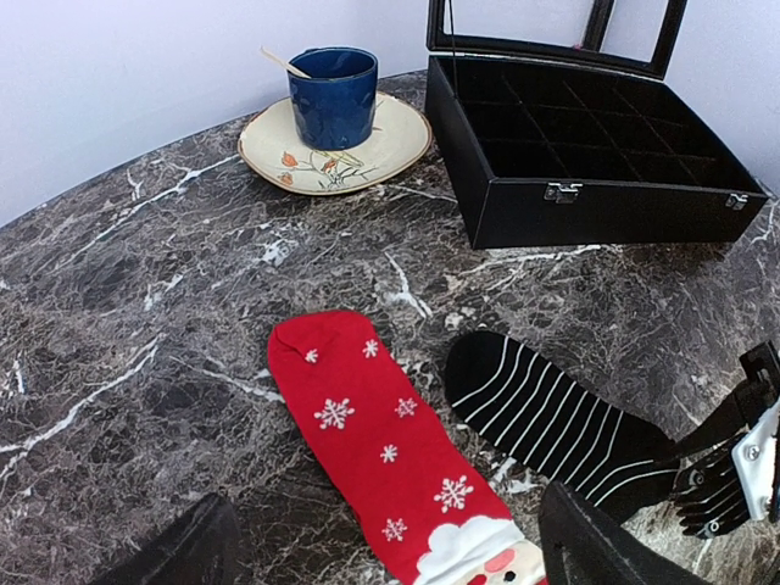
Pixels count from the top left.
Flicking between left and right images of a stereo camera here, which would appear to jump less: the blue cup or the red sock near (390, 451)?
The blue cup.
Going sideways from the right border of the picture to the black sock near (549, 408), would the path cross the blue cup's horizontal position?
No.
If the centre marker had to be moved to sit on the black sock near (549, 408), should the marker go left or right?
Right.
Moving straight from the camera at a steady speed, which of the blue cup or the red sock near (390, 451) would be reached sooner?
The red sock.
